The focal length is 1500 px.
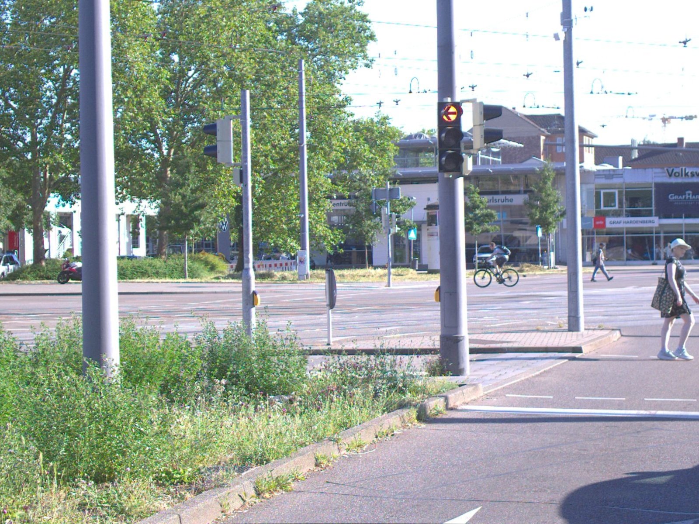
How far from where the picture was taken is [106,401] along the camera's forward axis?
29.4 ft

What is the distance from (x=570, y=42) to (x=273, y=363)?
11.7 meters

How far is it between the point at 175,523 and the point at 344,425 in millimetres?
3589

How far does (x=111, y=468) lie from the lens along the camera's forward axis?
898 cm

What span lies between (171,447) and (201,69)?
69835mm

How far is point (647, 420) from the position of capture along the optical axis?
13230mm

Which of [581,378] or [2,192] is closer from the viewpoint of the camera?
[581,378]

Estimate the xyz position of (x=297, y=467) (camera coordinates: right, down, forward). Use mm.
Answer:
(-329, 1288, 9448)

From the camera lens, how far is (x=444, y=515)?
8458mm

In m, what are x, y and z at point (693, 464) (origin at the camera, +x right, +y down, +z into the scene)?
(2.40, 1.40, 10.45)

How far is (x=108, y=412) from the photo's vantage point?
892 cm

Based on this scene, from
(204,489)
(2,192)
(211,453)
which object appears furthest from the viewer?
(2,192)

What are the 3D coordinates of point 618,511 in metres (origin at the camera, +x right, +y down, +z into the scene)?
(1.54, 1.42, 8.60)

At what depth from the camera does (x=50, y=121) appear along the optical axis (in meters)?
71.9

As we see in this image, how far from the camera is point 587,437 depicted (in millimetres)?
11920

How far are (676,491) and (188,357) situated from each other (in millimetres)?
5376

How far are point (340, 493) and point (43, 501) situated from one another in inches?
79.0

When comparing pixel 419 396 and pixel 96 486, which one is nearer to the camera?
pixel 96 486

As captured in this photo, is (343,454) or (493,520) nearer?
(493,520)

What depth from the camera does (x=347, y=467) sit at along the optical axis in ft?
33.4

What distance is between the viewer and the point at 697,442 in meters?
11.7

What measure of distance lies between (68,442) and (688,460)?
450 centimetres

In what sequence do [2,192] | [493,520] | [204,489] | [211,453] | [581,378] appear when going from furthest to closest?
[2,192] > [581,378] > [211,453] > [204,489] > [493,520]
